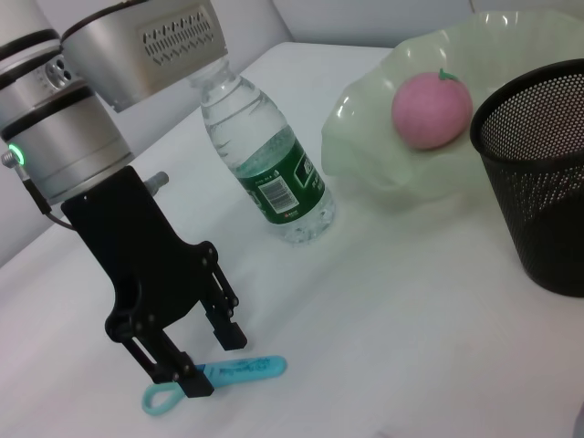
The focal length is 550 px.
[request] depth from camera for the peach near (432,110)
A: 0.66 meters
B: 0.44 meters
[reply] B
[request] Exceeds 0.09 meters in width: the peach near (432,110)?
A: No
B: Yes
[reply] A
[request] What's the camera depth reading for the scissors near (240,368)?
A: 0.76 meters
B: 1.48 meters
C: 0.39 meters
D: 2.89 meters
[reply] C
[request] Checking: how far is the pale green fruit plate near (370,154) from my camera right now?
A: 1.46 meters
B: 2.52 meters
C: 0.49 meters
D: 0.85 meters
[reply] C
